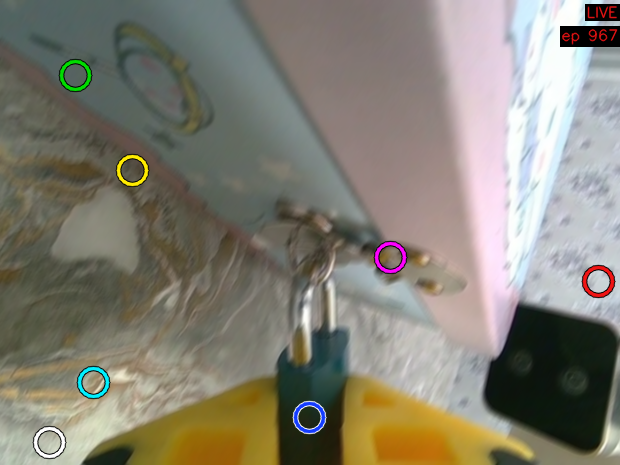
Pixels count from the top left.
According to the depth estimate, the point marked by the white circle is 3.8 inches from the camera.
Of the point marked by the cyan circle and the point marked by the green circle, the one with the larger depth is the point marked by the cyan circle.
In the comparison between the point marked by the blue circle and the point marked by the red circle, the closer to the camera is the point marked by the blue circle.
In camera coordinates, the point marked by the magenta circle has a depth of 3.2 inches.
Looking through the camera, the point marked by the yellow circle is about 3.9 inches away.
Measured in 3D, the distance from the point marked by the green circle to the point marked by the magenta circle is 2.3 inches.
